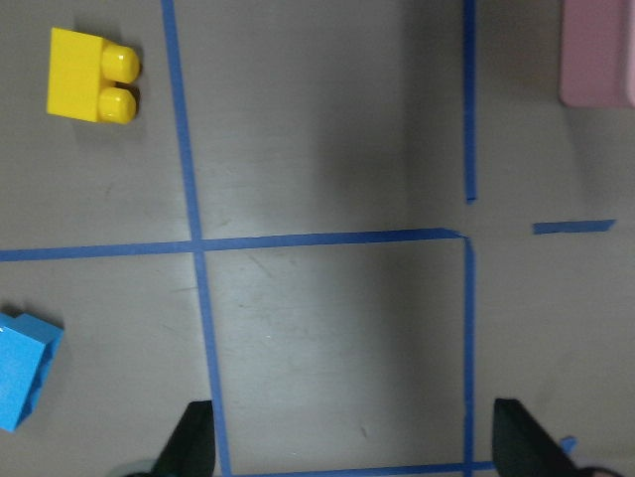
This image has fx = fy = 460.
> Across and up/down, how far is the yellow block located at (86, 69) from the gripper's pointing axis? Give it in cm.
It's 19.1 cm to the left and 16.7 cm up.
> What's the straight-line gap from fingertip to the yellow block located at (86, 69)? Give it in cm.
32.8 cm in a straight line.
